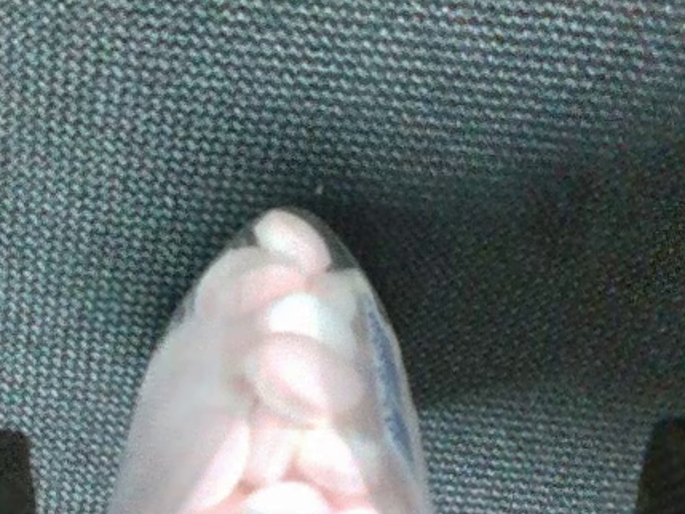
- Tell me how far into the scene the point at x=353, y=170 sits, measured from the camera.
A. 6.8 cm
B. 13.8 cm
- B. 13.8 cm
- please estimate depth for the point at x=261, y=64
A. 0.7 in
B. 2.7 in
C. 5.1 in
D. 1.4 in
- C. 5.1 in
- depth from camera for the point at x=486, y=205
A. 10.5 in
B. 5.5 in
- B. 5.5 in
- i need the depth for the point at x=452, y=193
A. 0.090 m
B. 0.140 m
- B. 0.140 m
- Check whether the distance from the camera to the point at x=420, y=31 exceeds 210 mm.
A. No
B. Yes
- A. No
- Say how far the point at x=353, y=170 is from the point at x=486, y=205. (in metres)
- 0.020 m.
